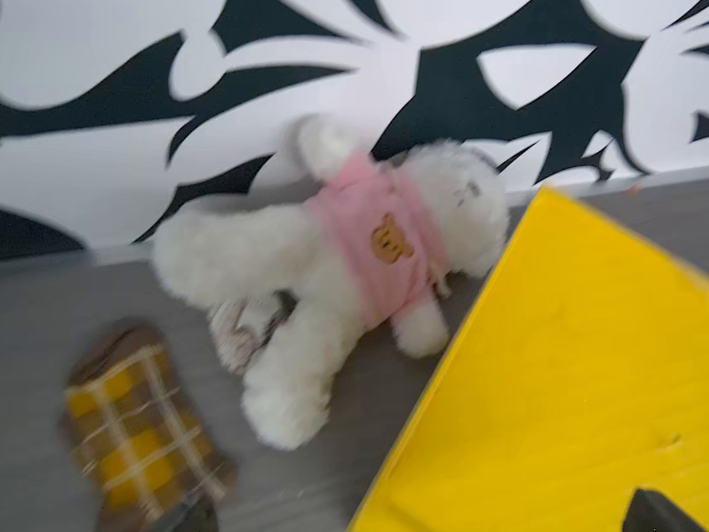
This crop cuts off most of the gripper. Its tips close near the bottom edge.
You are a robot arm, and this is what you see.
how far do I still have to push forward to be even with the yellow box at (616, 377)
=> Around 0.092 m forward.
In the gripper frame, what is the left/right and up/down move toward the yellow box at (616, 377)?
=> Go 0.091 m right and 0.040 m down.
